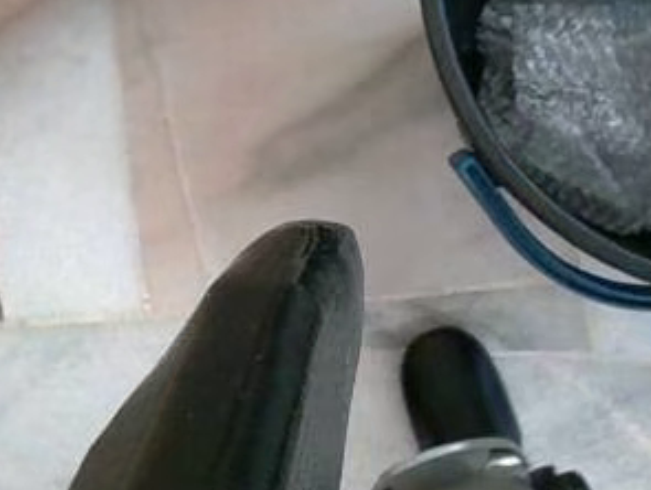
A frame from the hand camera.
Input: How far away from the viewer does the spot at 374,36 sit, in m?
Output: about 0.646 m
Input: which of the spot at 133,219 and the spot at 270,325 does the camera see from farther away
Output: the spot at 133,219
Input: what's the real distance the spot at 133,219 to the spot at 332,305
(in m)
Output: about 0.604 m
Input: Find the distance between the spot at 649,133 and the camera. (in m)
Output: about 0.531 m
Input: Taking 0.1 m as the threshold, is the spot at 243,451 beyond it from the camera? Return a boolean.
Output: false
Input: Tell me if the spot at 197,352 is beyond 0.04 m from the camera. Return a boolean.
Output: true
